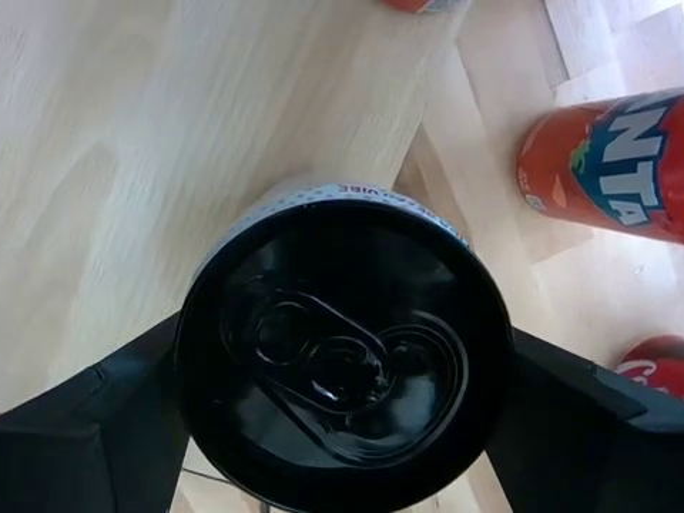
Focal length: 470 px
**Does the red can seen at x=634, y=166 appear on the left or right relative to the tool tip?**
Right for the red can seen at x=634, y=166.

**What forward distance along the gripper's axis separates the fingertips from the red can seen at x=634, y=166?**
Roughly 8.8 cm.

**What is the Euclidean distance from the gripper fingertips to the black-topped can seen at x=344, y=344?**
About 2.9 cm straight-line.

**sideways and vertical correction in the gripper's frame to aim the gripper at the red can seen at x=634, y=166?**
You'd move 12.5 cm right and 2.4 cm up.

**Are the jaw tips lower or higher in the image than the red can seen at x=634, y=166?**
In the image, the jaw tips appear lower than the red can seen at x=634, y=166.

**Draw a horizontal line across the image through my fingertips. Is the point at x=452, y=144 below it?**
No.

